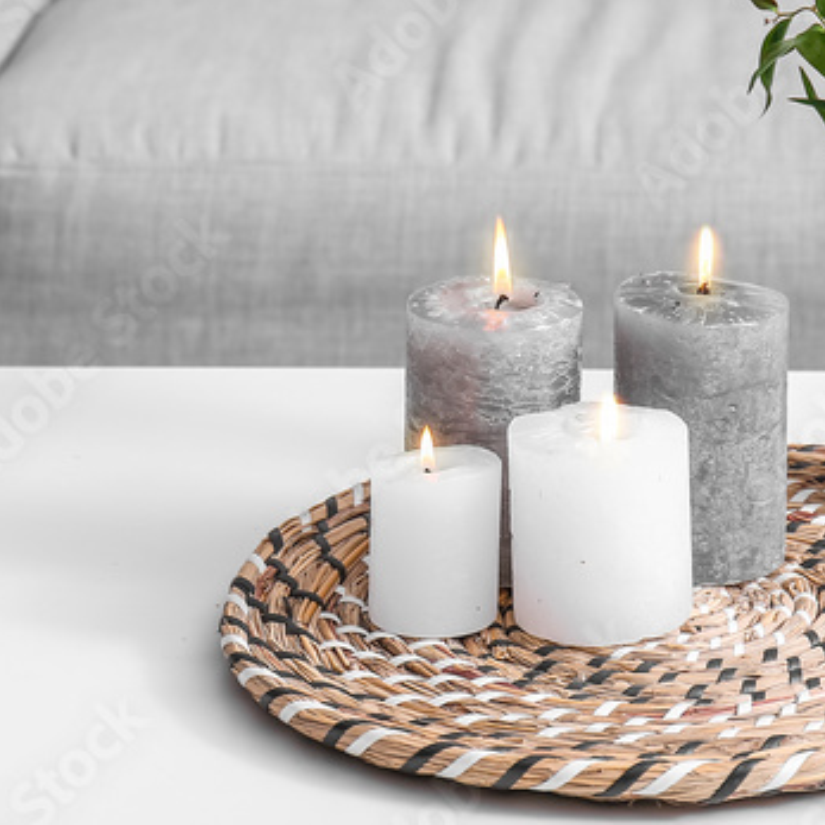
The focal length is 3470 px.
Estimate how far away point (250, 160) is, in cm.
203.6
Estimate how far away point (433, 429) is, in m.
1.418
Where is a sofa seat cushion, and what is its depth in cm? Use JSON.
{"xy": [616, 162], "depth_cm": 202.0}
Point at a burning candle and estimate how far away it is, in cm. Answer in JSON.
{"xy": [719, 405], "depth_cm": 140.9}
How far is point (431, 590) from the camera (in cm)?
138.2
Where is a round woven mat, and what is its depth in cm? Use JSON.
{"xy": [714, 683], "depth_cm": 135.0}
